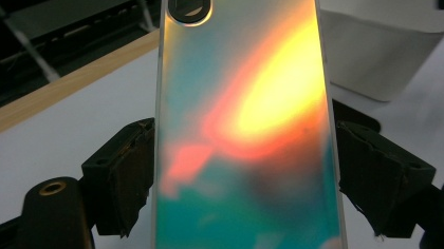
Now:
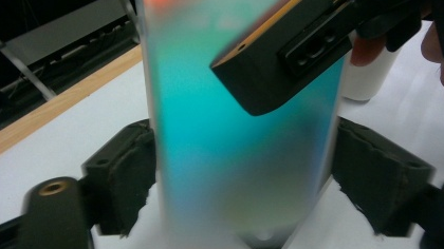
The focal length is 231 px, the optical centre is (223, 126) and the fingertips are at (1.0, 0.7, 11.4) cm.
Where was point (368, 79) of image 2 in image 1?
[392, 80]
